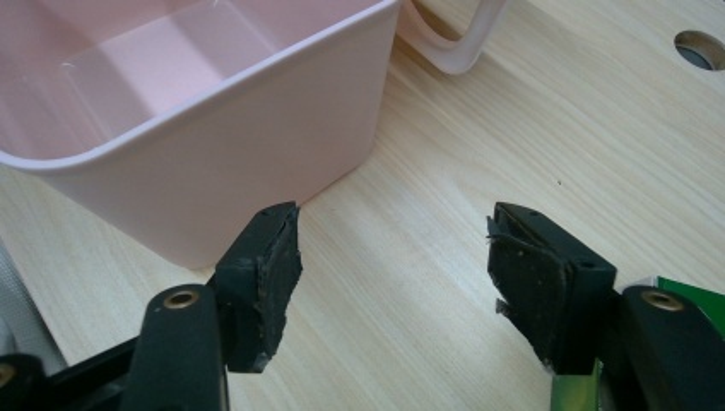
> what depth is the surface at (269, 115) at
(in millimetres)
144 mm
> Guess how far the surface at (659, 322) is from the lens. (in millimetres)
59 mm
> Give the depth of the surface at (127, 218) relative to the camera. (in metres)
0.139 m
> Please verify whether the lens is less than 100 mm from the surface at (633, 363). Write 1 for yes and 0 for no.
1
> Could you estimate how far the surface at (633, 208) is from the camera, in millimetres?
256 mm
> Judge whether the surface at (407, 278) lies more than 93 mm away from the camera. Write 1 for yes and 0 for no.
1
